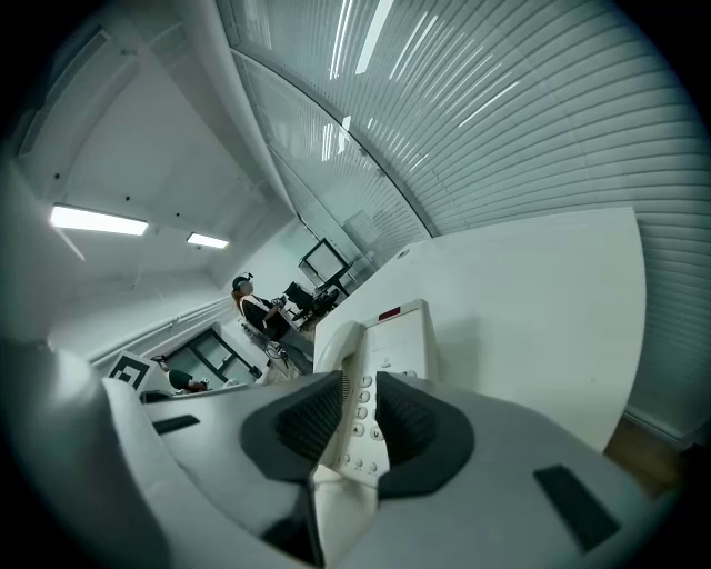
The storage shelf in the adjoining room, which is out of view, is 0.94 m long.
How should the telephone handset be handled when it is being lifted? Grip it gently around its middle.
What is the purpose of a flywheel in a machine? A flywheel stores rotational energy and helps to keep the machine's speed steady.
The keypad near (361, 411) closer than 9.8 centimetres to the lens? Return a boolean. false
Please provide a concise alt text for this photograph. A fisheye view from a gripper shows an office with a white desk, window blinds and people in the background.
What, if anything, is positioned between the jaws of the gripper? Part of a pale desk telephone.
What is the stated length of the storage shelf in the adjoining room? The storage shelf is 0.94 m long.
